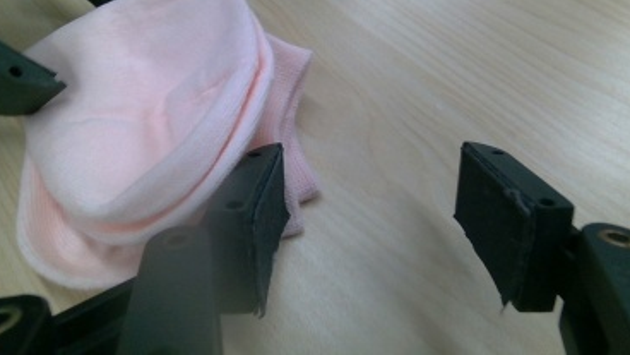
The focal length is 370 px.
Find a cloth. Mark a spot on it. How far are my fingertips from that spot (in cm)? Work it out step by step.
Where the fingertips would meet: pixel (367, 170), depth ≈ 11.2 cm
Cloth: pixel (180, 95), depth ≈ 9.9 cm
Forward = object depth - fingertip depth = 9.9 - 11.2 = -1.3 cm
Right of the fingertips ≈ -5.1 cm
Down from the fingertips ≈ -2.1 cm
Total distance = √(forward² + right² + down²) = √((-1.3)² + (-5.1)² + (-2.1)²) = 5.7 cm
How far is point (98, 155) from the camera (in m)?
0.09
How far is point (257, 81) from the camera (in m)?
0.09
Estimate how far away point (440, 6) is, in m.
0.19
